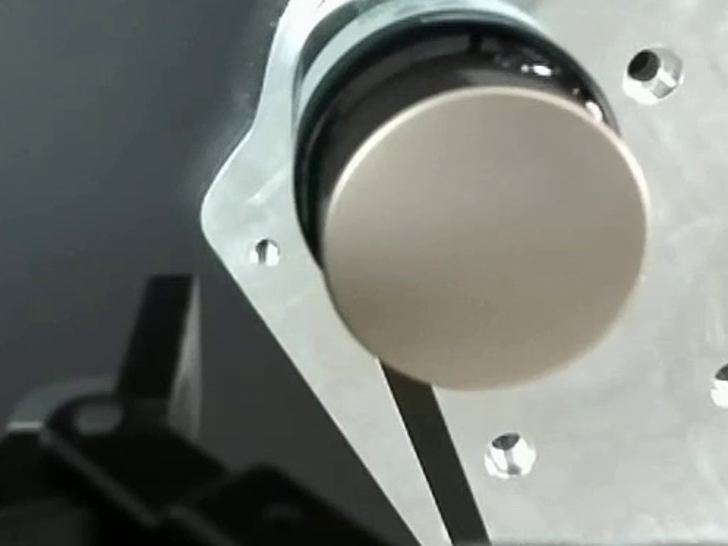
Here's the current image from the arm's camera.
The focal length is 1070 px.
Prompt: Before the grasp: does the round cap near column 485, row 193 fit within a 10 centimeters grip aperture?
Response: yep

